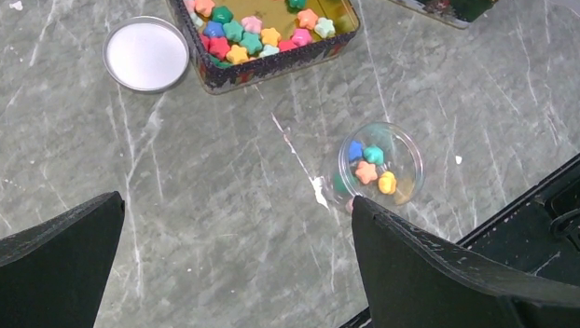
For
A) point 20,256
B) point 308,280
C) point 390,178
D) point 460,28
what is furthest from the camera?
point 460,28

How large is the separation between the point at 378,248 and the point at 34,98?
14.57 inches

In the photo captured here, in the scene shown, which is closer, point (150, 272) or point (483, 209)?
point (150, 272)

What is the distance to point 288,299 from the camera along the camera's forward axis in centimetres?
38.2

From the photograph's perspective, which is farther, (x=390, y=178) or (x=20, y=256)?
(x=390, y=178)

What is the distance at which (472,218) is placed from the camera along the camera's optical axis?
1.525 ft

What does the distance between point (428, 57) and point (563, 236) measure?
0.257 metres

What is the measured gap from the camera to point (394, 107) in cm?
47.4

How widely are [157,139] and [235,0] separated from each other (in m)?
0.186

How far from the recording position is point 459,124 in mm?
494

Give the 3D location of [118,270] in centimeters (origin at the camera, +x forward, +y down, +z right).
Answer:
(34.4, 9.5, -15.2)

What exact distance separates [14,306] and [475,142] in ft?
1.643

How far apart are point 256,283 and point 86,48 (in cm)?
28.8

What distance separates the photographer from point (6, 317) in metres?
0.076

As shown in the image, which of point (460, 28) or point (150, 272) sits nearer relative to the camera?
point (150, 272)

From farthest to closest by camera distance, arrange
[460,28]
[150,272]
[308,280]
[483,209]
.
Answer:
[460,28], [483,209], [308,280], [150,272]

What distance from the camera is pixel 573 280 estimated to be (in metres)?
0.476

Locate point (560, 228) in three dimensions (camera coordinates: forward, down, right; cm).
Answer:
(48.6, 7.4, 30.6)

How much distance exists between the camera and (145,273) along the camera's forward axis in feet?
1.149

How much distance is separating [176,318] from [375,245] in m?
0.281

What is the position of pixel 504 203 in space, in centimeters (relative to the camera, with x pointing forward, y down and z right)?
(48.2, 4.5, 24.2)

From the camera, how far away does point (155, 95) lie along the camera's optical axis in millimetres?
395

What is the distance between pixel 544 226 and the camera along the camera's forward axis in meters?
0.487
